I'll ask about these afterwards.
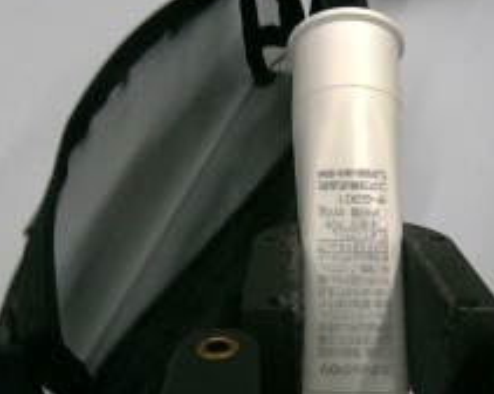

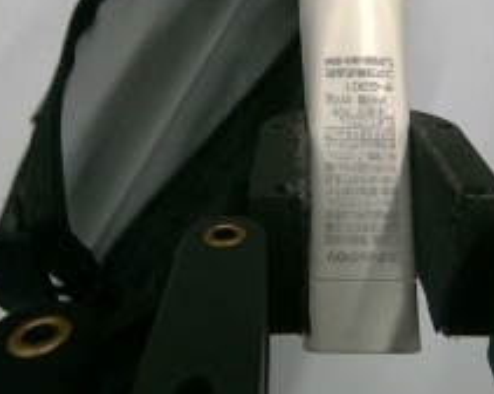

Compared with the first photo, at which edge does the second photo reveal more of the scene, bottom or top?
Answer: bottom
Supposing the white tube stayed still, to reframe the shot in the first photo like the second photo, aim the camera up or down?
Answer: down
